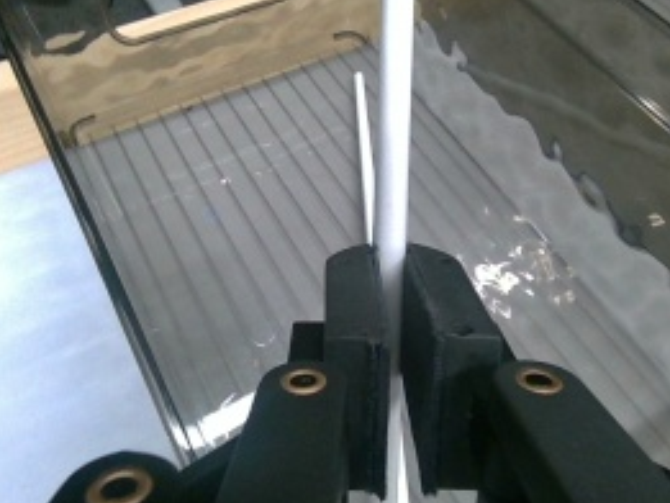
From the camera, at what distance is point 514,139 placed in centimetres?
21.7

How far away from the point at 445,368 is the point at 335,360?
0.051ft

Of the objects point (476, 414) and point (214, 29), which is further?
point (214, 29)

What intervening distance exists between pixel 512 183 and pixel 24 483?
0.20m

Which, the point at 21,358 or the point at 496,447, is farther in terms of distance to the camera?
the point at 21,358

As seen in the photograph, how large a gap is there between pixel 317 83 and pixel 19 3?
0.12 m

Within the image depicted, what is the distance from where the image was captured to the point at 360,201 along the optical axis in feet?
0.75

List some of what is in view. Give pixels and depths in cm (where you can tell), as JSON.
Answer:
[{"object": "white chopstick", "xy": [396, 103]}, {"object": "bin", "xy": [216, 206], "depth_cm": 22.4}]

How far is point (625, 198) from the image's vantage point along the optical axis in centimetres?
18.1

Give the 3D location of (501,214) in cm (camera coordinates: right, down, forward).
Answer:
(6.8, -1.5, 22.8)

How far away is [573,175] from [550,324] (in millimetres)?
54

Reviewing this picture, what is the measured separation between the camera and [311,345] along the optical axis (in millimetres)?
86

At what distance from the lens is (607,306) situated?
0.21 meters

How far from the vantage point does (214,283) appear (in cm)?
20.6

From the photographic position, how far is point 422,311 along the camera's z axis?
8.7cm

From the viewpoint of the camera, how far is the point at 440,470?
79 millimetres

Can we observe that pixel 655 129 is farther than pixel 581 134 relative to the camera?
No

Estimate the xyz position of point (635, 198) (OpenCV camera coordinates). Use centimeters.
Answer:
(9.6, -1.7, 17.8)
